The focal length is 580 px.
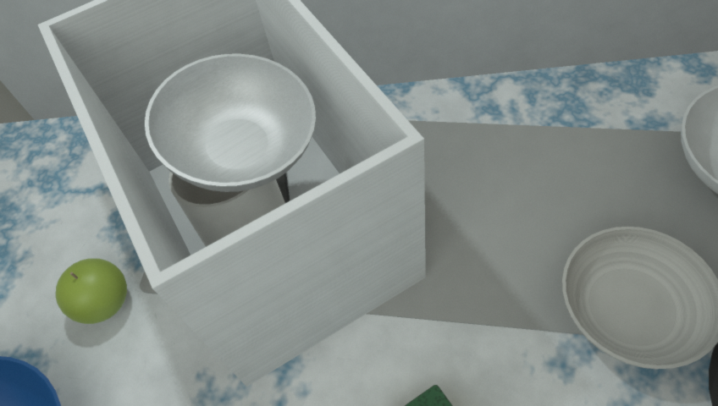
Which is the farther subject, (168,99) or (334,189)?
(168,99)

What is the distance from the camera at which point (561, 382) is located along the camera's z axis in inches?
20.27

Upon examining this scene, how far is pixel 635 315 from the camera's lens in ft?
1.752

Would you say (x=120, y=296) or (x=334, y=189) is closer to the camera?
(x=334, y=189)

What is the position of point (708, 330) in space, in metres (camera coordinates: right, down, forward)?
(0.302, 0.110, 0.502)

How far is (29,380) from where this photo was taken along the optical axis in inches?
20.86

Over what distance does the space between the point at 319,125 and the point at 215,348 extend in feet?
0.884

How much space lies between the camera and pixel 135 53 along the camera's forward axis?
1.860 feet

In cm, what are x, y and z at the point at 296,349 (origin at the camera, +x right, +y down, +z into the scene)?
(-5.8, 13.6, 53.9)

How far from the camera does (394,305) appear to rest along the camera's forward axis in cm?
56.7

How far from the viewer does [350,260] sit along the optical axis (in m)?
0.467

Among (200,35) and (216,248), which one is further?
(200,35)

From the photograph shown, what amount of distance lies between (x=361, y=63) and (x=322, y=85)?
580mm

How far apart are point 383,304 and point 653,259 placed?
26.0 cm

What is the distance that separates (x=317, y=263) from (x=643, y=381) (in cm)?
30.9

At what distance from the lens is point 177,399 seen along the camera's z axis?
541 mm

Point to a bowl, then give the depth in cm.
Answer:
(230,122), 53.0 cm

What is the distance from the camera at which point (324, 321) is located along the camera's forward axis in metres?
0.527
